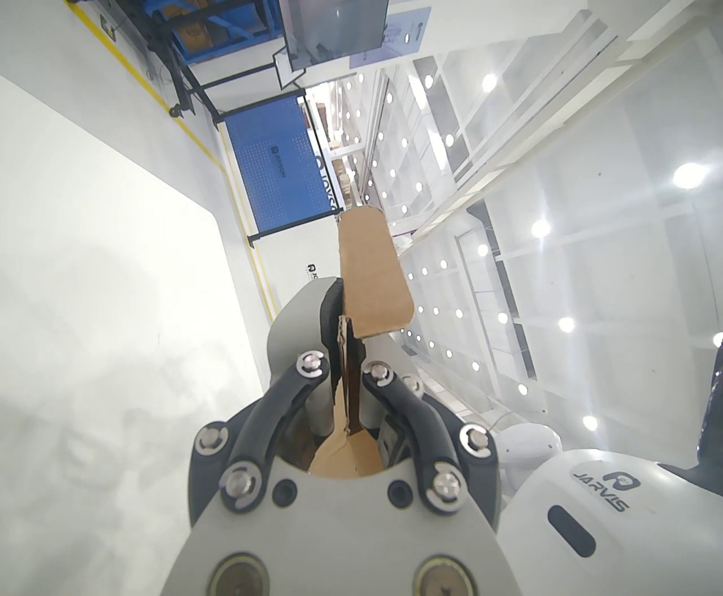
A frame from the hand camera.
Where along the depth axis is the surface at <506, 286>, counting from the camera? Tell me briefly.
17.6 ft or so.
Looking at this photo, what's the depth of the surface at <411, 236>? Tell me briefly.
About 22.6 ft.
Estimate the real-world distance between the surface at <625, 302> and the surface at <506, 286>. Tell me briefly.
Best guess: 6.7 ft.
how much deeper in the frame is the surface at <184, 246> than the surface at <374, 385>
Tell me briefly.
Depth difference is 1.5 ft.
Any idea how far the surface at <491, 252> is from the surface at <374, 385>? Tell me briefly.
Close to 20.3 ft.
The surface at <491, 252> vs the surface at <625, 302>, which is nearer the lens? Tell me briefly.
The surface at <625, 302> is closer.
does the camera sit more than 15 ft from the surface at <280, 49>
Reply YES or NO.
NO
